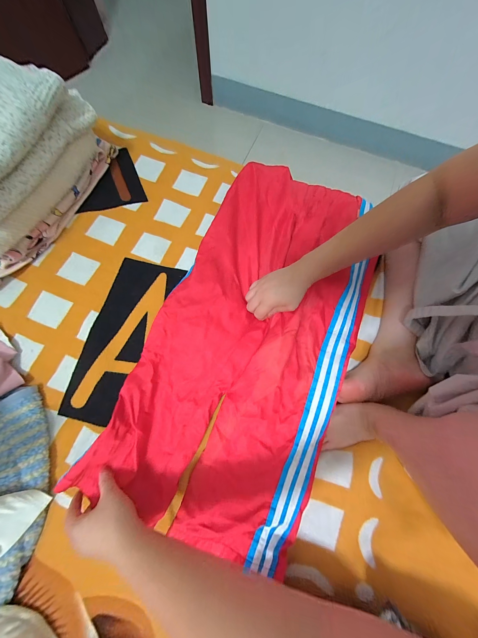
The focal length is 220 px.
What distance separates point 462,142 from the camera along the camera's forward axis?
3.715 feet

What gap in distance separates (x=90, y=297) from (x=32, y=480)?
0.307 metres

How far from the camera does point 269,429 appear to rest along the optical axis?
380 millimetres

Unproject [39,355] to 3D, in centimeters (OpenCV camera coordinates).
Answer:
(-36.6, 6.7, 40.1)

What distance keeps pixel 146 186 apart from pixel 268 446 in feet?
1.993

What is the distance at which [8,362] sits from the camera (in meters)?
0.387

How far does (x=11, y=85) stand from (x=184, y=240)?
32.3cm

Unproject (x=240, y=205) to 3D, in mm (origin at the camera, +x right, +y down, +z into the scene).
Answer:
(4, -251, 483)

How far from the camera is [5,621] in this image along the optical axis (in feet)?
0.943

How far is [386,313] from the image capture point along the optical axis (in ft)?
1.492

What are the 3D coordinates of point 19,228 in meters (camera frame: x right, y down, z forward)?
(-0.402, -0.166, 0.401)

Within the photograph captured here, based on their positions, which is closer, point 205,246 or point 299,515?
point 299,515

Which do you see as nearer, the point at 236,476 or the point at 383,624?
the point at 383,624

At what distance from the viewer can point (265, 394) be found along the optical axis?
39.4 cm

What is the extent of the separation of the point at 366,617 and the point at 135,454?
1.019ft

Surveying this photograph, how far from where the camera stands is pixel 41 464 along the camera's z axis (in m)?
0.342

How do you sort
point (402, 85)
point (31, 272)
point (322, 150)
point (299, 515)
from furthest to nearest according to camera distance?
point (322, 150), point (402, 85), point (31, 272), point (299, 515)

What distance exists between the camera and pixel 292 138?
1254mm

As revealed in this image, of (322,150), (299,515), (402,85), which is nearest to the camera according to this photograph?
(299,515)

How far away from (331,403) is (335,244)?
0.900 feet

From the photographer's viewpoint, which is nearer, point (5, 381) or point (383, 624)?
point (383, 624)

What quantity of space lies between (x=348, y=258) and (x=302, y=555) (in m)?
0.477

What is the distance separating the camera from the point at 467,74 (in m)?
0.955
